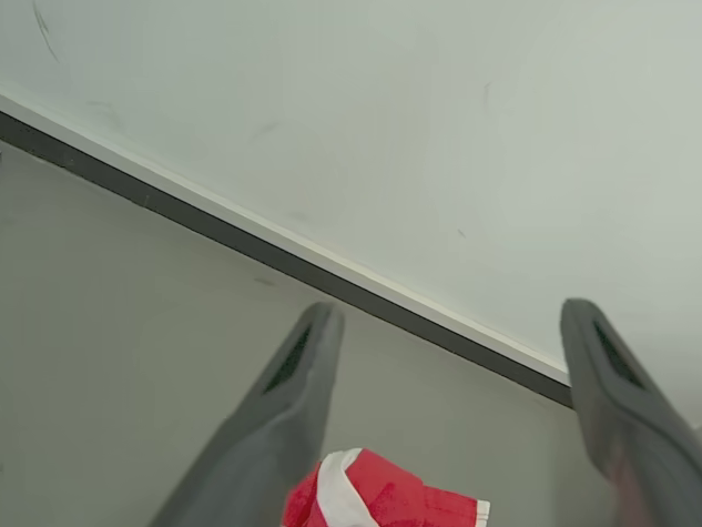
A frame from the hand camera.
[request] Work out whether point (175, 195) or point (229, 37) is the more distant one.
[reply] point (175, 195)
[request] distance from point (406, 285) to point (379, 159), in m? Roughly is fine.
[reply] 0.20
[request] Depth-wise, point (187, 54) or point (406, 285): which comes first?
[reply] point (187, 54)
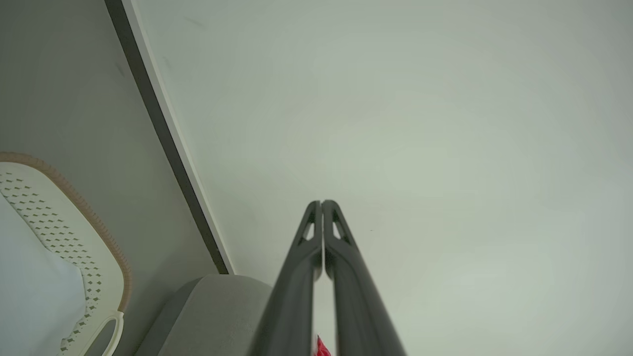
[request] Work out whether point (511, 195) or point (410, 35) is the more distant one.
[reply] point (511, 195)
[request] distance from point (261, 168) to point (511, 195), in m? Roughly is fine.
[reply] 0.75
